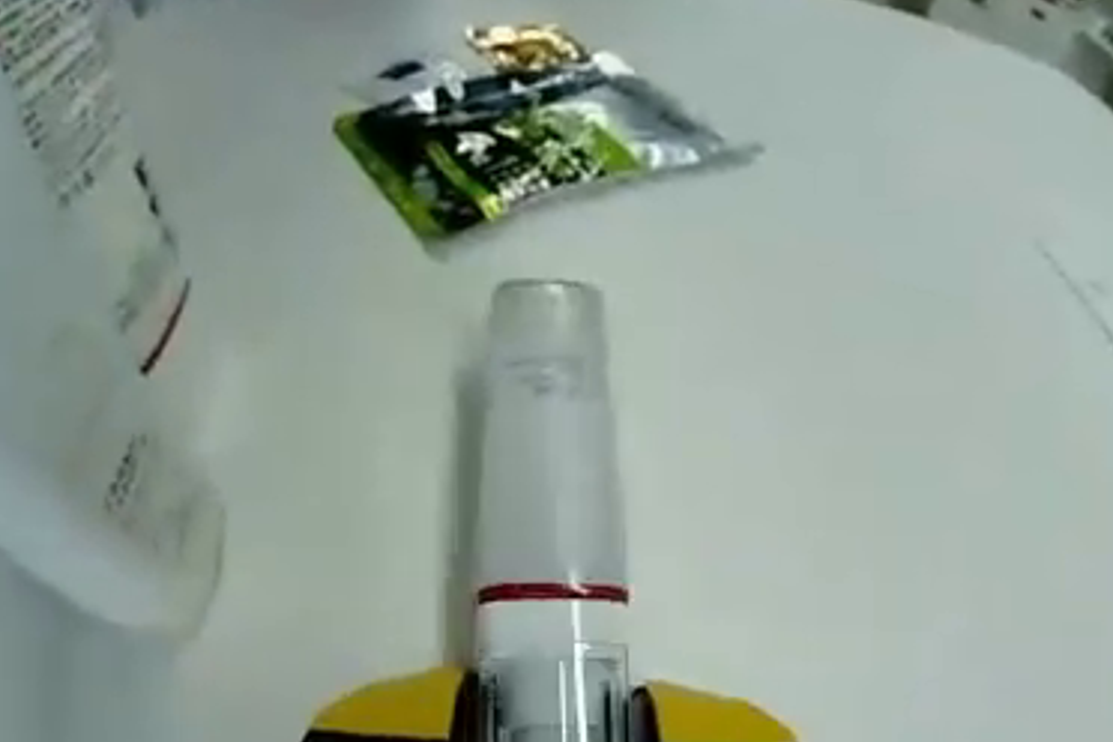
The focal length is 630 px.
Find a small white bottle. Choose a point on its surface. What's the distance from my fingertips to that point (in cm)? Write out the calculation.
Where the fingertips would meet: at (583, 649), depth ≈ 12.8 cm
Small white bottle: at (555, 593), depth ≈ 10.9 cm
Forward = object depth - fingertip depth = 10.9 - 12.8 = -1.9 cm
Right of the fingertips ≈ -0.7 cm
Down from the fingertips ≈ -1.9 cm
Distance = √(forward² + right² + down²) = √((-1.9)² + (-0.7)² + (-1.9)²) = 2.8 cm
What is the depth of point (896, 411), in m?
0.17
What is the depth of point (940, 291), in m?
0.21
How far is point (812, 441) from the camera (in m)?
0.17
